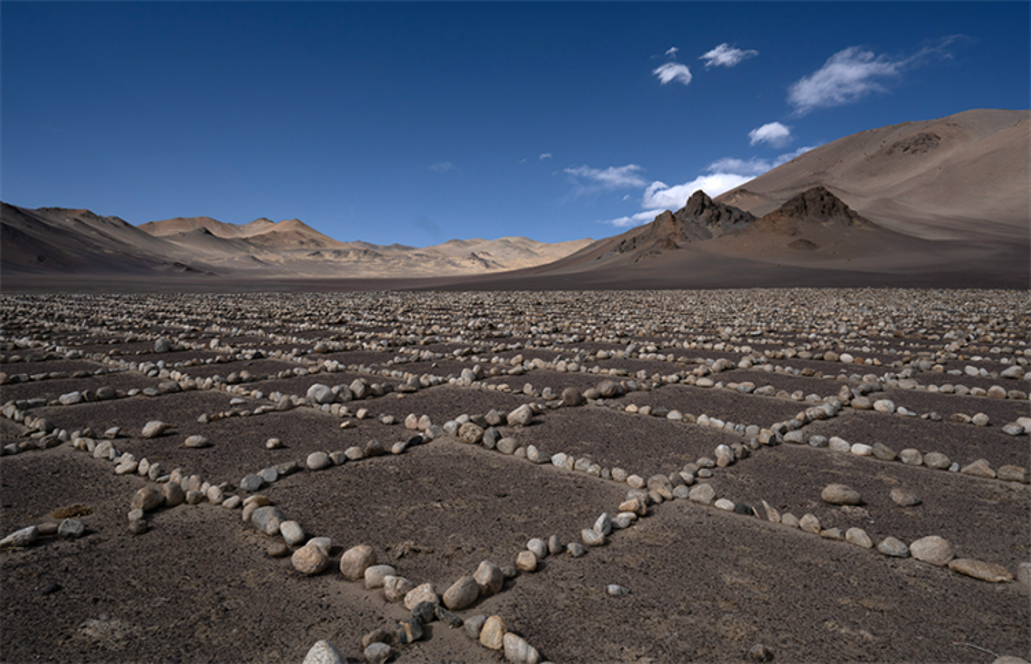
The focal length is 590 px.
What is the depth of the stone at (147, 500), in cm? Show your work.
Endpoints: (131, 500), (163, 500)
Real size ≈ 17.4 cm
Size in pixels = 163 - 131 = 32 px
Depth = focal length · real size / size in pixels = 590 · 17.4 / 32 = 320.8 cm
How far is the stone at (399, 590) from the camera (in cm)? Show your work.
Endpoints: (383, 587), (414, 587)
Real size ≈ 12.2 cm
Size in pixels = 414 - 383 = 31 px
Depth = focal length · real size / size in pixels = 590 · 12.2 / 31 = 232.2 cm
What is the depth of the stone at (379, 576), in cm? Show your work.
Endpoints: (363, 574), (396, 574)
Real size ≈ 13.2 cm
Size in pixels = 396 - 363 = 33 px
Depth = focal length · real size / size in pixels = 590 · 13.2 / 33 = 236.0 cm
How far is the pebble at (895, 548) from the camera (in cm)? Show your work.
Endpoints: (876, 545), (910, 553)
Real size ≈ 15.5 cm
Size in pixels = √((910 - 876)² + (553 - 545)²) = 35 px
Depth = focal length · real size / size in pixels = 590 · 15.5 / 35 = 261.3 cm
